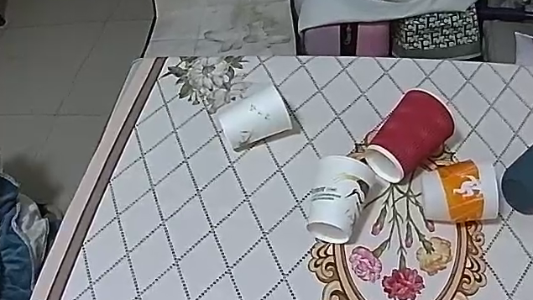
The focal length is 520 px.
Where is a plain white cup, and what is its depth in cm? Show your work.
Location: (253, 114)
Edges: (220, 134), (288, 106)
Size in pixels = √((288 - 220)² + (134 - 106)²) = 74 px
Real size ≈ 10.2 cm
Depth = focal length × real size / size in pixels = 520 × 10.2 / 74 = 71.7 cm
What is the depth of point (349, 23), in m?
1.33
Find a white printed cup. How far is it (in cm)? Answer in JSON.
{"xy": [335, 196], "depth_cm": 60.8}
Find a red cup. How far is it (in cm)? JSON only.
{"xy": [413, 130], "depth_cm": 65.3}
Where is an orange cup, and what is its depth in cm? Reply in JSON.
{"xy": [462, 192], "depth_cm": 58.6}
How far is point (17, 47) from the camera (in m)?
2.19
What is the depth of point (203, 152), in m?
0.74
